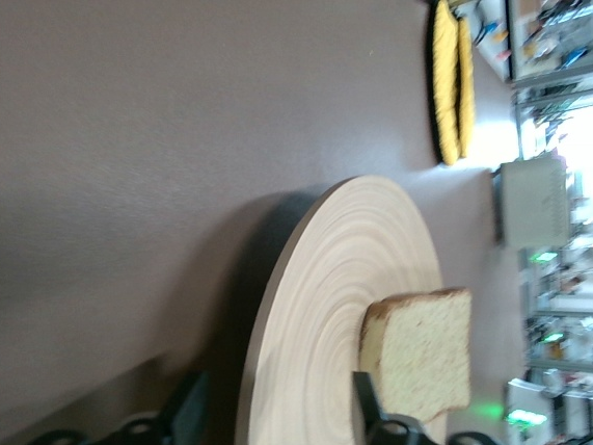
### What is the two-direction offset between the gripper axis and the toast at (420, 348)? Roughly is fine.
11 cm right / 3 cm down

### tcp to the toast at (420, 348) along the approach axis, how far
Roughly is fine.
17 cm

